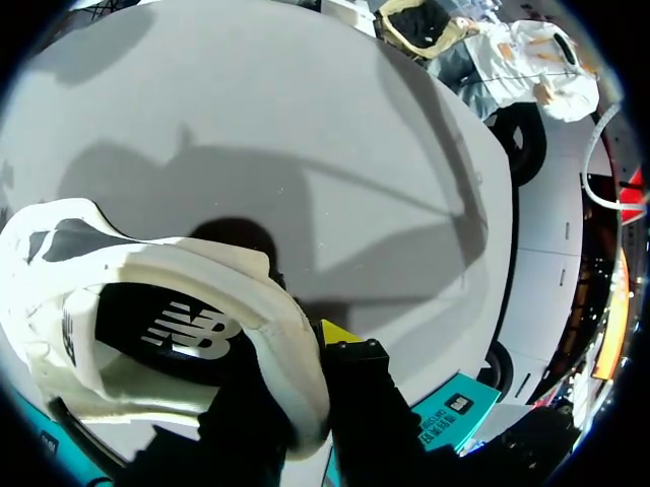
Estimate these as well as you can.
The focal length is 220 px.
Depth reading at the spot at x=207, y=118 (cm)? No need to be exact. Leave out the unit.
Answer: 13
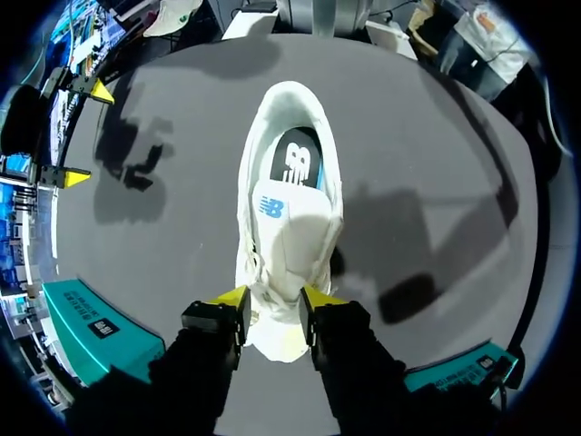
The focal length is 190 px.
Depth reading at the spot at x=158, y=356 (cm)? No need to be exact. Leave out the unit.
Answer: 22
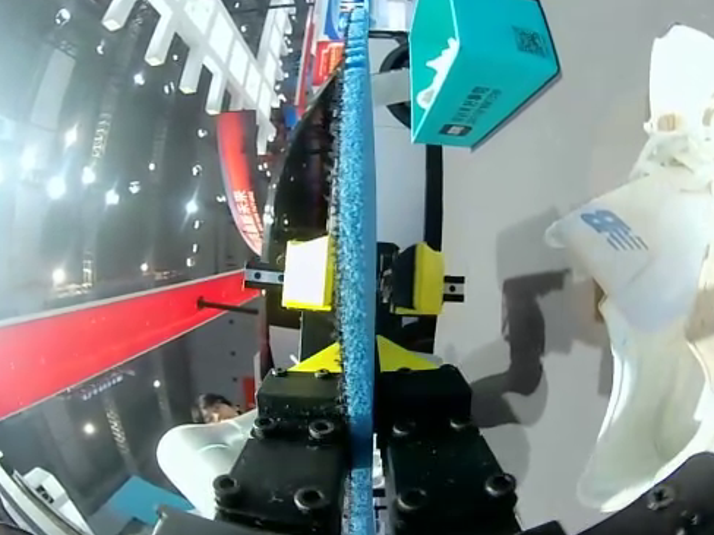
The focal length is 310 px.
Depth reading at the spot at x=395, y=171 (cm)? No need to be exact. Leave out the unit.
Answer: 256
